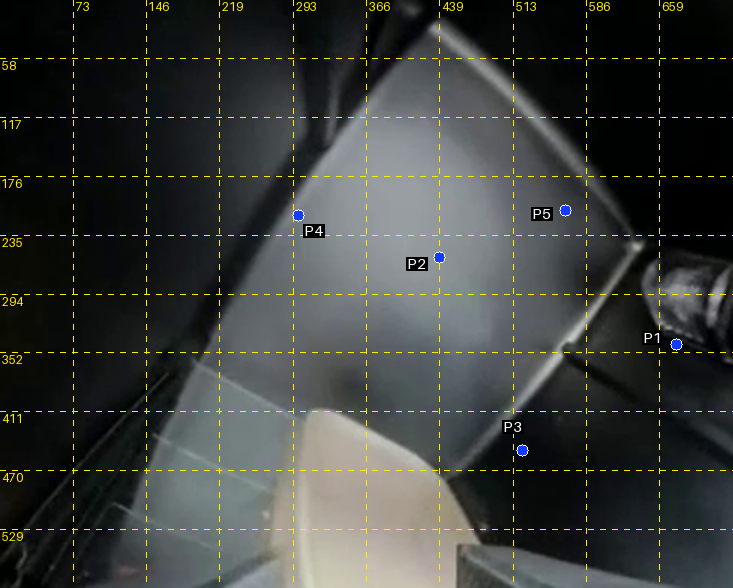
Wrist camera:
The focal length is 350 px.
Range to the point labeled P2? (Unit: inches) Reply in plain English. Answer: Estimated at 12.5 inches.
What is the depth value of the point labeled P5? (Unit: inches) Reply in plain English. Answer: That's 12.7 inches.
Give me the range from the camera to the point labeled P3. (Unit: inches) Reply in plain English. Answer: It's about 12.1 inches away.
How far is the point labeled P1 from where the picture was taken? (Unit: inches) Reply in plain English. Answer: 9.4 inches or so.
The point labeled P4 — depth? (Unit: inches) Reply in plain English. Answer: 11.9 inches from the camera.
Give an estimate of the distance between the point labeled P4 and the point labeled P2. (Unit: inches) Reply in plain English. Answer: That's roughly 5.0 inches.
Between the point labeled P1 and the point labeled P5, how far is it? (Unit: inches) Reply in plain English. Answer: About 6.4 inches, straight-line.
